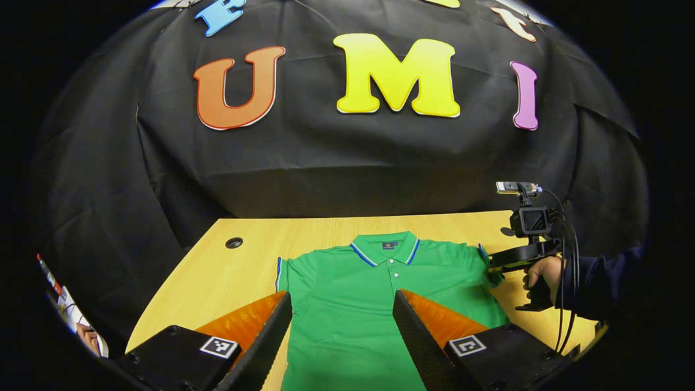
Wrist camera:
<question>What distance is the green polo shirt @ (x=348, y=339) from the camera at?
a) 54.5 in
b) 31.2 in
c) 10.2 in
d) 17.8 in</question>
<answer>c)</answer>
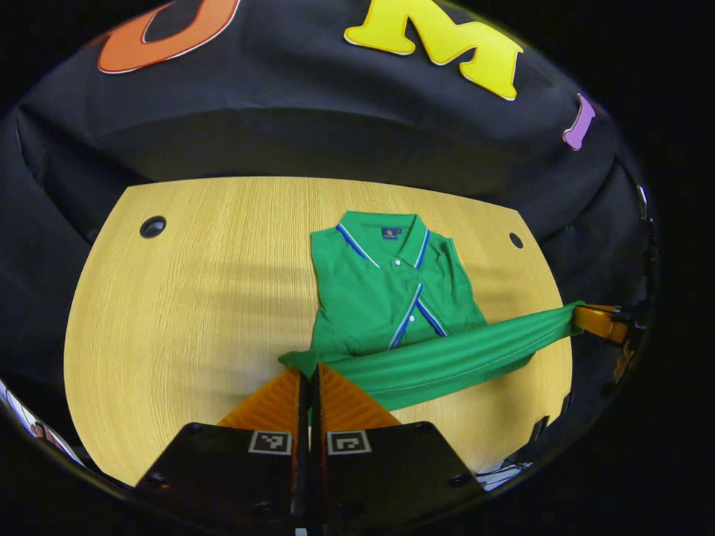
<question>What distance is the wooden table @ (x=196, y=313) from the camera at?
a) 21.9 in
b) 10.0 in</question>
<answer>b)</answer>
